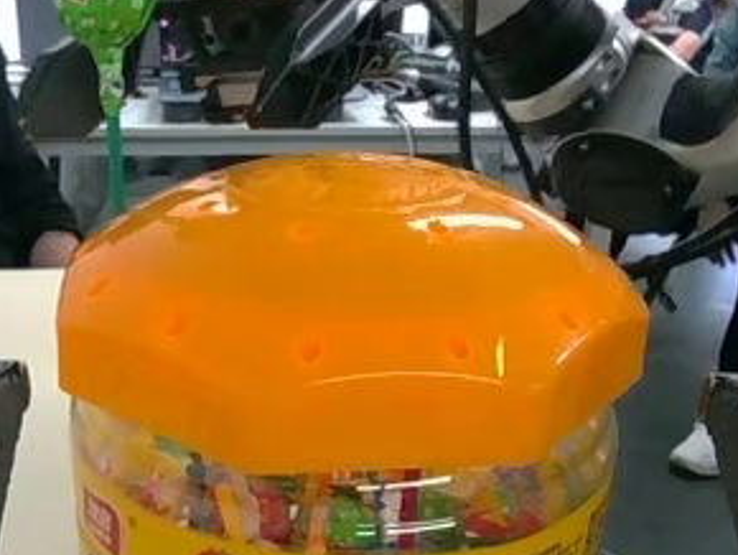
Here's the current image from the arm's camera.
Question: Depth of point (301,311) from the viewer?
Answer: About 18.6 cm.

Question: Depth of point (469,538) from the viewer?
Answer: About 19.5 cm.

Question: Depth of point (604,449) from the viewer?
Answer: About 22.4 cm.

